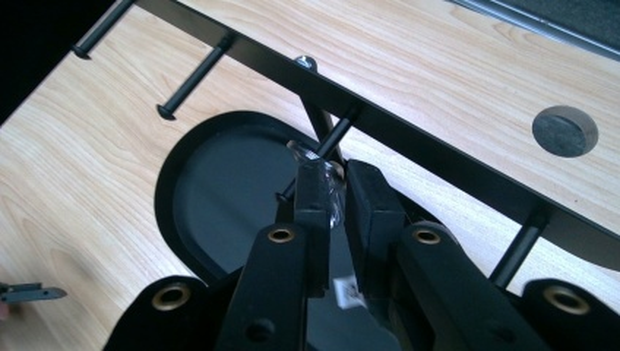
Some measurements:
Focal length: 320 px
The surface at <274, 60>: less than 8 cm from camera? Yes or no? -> No.
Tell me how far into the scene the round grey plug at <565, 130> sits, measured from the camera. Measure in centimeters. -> Approximately 27.9 cm.
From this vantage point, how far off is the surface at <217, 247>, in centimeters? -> Approximately 30.1 cm.
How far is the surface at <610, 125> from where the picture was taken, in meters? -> Approximately 0.274 m.
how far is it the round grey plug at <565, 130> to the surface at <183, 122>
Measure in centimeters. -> Approximately 37.5 cm.
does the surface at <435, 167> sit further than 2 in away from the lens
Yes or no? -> Yes.
